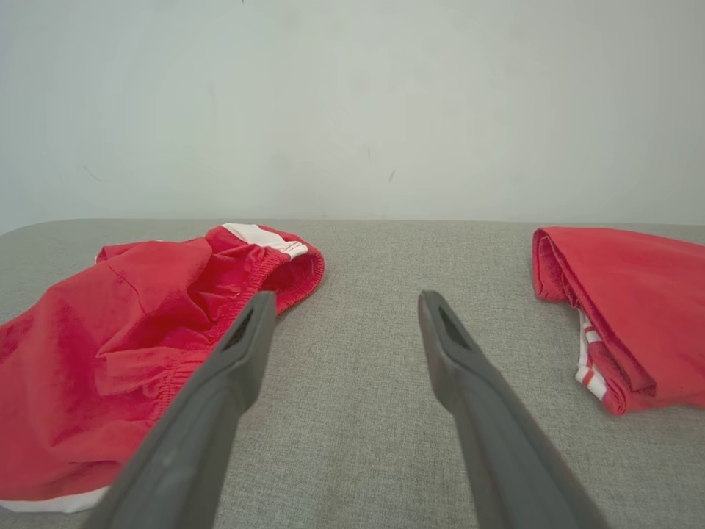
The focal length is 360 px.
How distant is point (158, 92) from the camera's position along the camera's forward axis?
538 mm

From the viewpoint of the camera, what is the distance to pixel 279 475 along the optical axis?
18.9 centimetres

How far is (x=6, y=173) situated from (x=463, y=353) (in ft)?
3.196

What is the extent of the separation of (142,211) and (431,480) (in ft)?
2.299

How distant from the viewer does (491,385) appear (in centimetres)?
7.8

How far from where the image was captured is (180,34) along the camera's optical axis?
1.585ft

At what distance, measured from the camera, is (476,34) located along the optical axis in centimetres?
41.3

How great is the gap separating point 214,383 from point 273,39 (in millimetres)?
505

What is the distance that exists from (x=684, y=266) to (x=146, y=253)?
36.6 centimetres

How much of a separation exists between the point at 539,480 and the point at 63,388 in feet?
0.778

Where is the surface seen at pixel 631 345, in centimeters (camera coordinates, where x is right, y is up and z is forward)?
(15.4, -4.5, 19.3)

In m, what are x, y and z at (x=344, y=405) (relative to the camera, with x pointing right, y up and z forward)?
(-0.005, -0.085, 0.216)

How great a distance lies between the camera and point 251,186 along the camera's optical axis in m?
0.601

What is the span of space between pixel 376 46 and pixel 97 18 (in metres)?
0.400

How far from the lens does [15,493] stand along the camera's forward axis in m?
0.183

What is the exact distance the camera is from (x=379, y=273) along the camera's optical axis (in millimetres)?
319

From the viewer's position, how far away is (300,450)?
198mm

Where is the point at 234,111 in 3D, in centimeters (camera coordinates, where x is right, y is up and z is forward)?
(-17.4, 22.6, 53.1)

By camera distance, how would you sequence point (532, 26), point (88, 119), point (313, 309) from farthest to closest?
point (88, 119), point (532, 26), point (313, 309)

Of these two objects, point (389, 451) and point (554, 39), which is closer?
point (389, 451)

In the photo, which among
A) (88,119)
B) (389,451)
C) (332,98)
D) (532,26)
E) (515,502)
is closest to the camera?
(515,502)

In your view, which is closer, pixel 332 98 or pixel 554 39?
pixel 554 39

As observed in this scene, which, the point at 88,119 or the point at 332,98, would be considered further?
the point at 88,119
